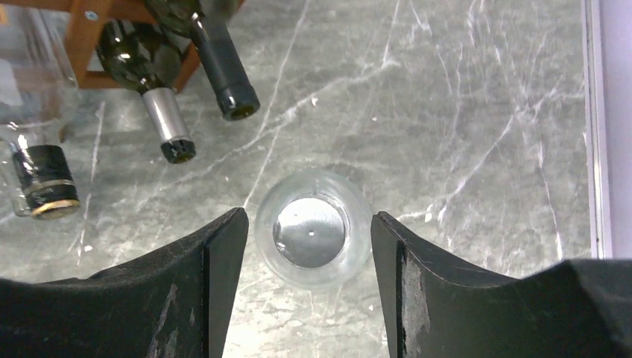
1. Starting at the middle of the photo, does the path to the bottle near (x=138, y=55) head towards or away from the right border?
away from
2. With pixel x growing to the right, is the gripper's x-coordinate smaller or larger than the bottle near (x=138, y=55)'s in the camera image?
larger
